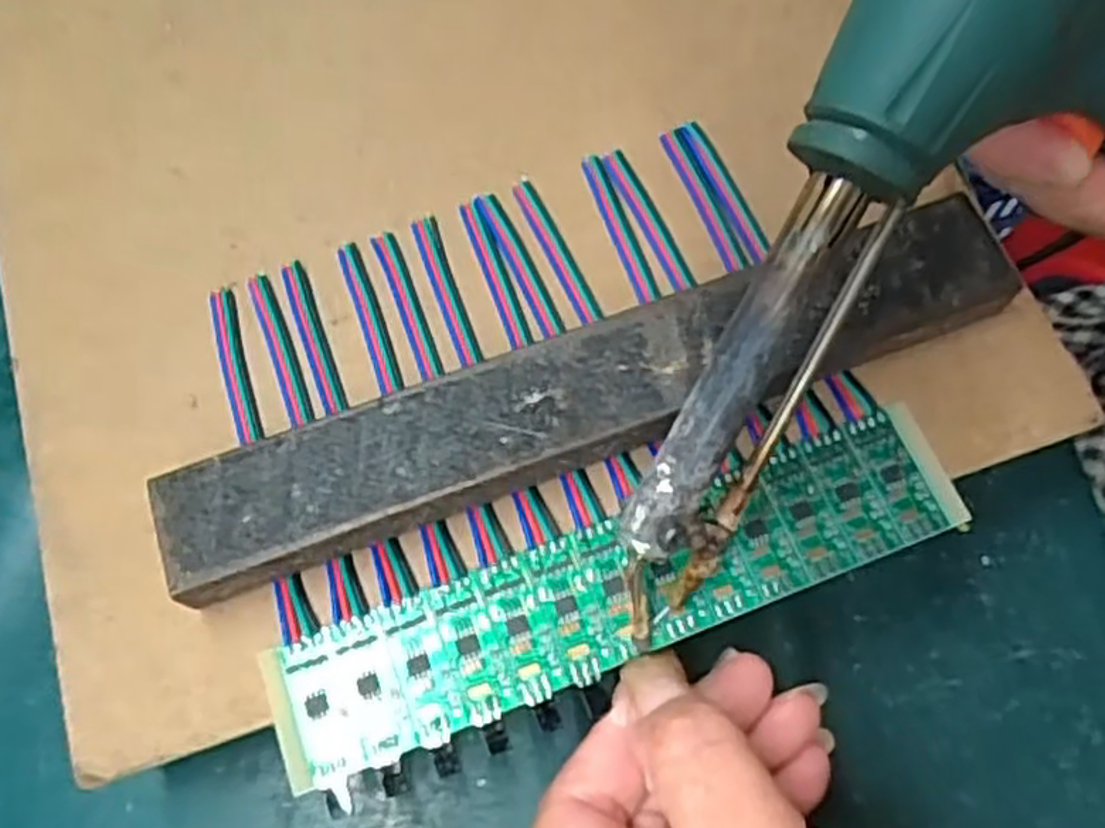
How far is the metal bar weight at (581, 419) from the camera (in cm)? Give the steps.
Endpoints: (158, 551), (993, 244)
Actual span ~ 21.4 cm
Span in the image = sqrt((993 - 158)**2 + (551 - 244)**2) = 890 px
Focal length ~ 930 px
Depth = focal length * actual span / span in the image = 930 * 21.4 / 890 = 22.4 cm
